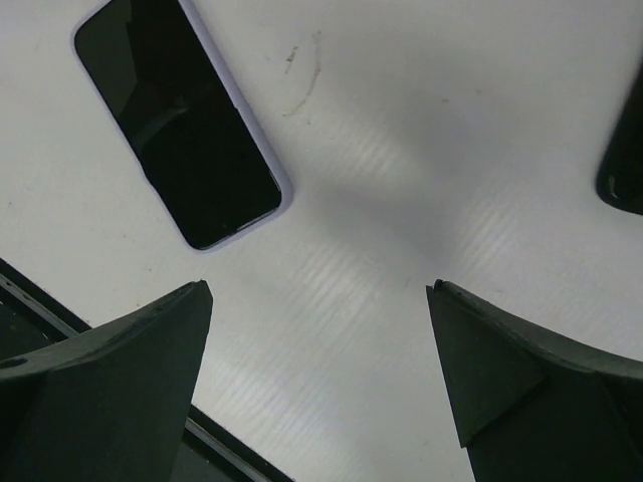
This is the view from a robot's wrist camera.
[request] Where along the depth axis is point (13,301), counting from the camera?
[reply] 29.9 centimeters
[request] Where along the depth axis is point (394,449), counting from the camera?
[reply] 25.1 centimeters
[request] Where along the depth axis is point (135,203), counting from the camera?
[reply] 25.2 centimeters
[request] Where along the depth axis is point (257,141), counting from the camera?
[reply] 21.9 centimeters
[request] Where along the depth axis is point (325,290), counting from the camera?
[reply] 23.7 centimeters
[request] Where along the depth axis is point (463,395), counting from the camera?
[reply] 11.5 centimeters
